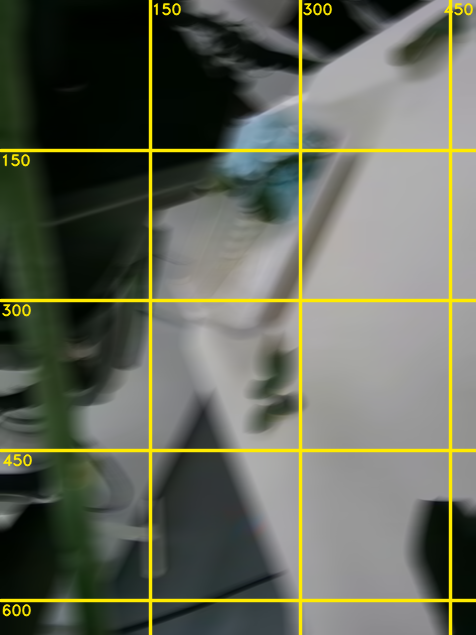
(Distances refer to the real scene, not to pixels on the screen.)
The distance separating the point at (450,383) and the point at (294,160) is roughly 17.6 in.
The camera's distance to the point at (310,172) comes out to 25.9 in.
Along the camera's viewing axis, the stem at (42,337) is 2.6 in out.
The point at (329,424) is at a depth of 17.3 in.
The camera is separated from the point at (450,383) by 12.8 in.
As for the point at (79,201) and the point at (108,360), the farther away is the point at (108,360).
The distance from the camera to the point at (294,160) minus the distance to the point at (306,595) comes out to 10.1 in.
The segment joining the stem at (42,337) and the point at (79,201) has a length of 1.5 in.
